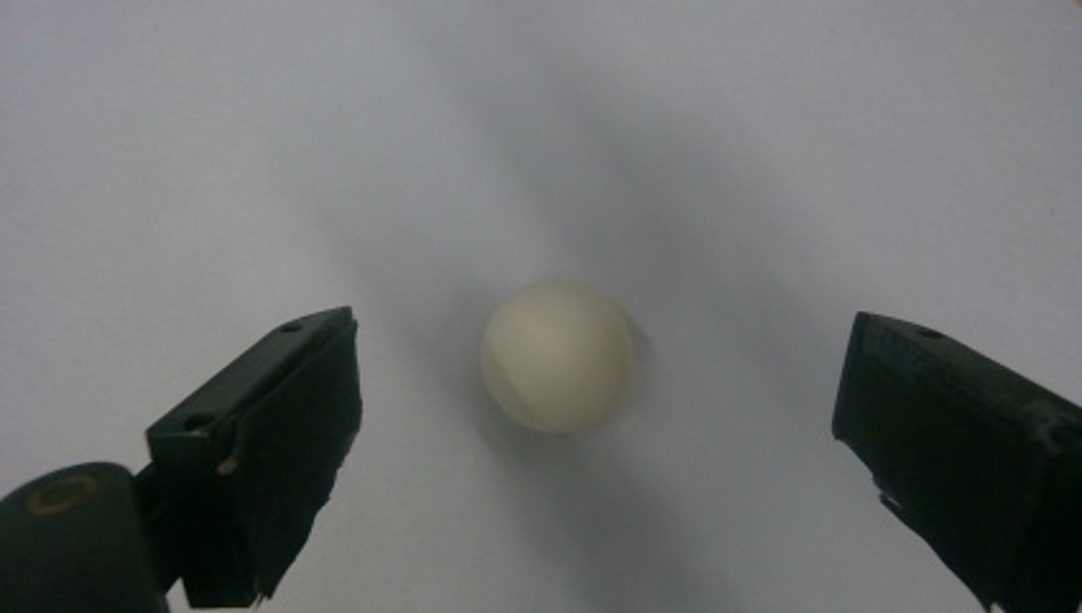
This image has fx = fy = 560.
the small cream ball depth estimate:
132 mm
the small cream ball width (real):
39 mm
